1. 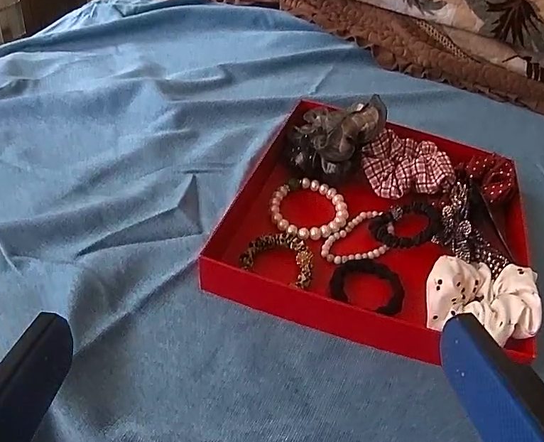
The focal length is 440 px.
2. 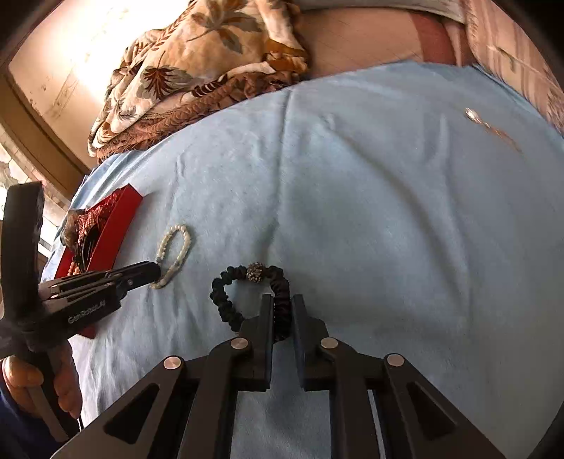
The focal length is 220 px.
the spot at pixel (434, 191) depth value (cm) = 12.5
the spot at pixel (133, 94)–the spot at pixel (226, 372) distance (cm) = 56.0
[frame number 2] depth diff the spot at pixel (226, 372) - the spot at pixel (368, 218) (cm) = -7.7
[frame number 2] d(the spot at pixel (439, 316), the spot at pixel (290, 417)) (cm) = 9.7
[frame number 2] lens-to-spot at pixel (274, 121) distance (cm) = 25.4
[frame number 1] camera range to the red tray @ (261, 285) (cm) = 27.5
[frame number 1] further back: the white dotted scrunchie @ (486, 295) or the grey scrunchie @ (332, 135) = grey scrunchie
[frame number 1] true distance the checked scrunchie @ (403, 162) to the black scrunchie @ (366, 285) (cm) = 12.6
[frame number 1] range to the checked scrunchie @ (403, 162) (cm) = 37.4
